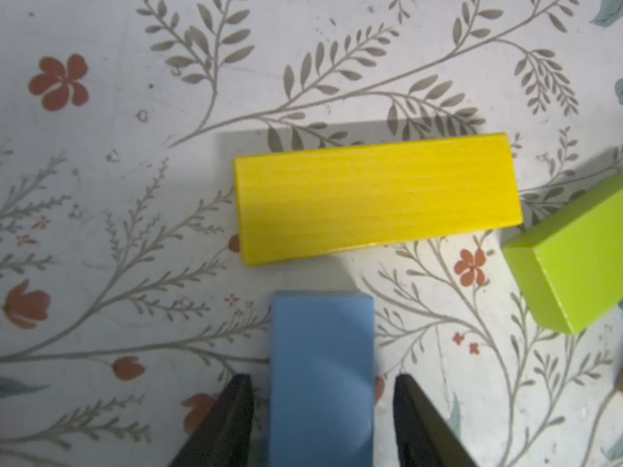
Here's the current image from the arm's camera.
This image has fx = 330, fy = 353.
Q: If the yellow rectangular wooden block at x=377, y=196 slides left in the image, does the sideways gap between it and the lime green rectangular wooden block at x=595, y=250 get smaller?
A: no
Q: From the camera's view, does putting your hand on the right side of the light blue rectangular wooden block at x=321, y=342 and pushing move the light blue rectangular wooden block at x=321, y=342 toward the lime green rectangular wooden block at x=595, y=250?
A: no
